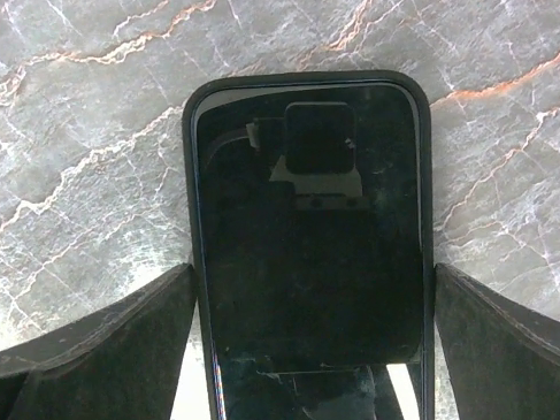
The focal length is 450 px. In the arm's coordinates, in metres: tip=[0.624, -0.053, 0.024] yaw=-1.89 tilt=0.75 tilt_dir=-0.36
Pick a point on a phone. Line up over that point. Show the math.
Phone: pixel (311, 280)
Spot straight below the gripper: (313, 273)
Offset right in the image ≈ -0.001 m
Offset up in the image ≈ -0.001 m
Image right, in the arm's axes = (cos(yaw), sin(yaw)) = (cos(-1.89), sin(-1.89)) = (-0.314, -0.949)
Image up, in the arm's axes = (-sin(yaw), cos(yaw)) = (0.949, -0.314)
Move = offset right × image right + offset up × image up = -0.001 × (-0.314, -0.949) + (-0.001) × (0.949, -0.314) = (-0.001, 0.001) m
Goal = tip + move = (0.624, -0.053) + (-0.001, 0.001) = (0.623, -0.052) m
Length of the move = √((-0.001)² + 0.001²) = 0.001 m
Lined up already (within 0.02 m)? 0.001 < 0.02, so yes
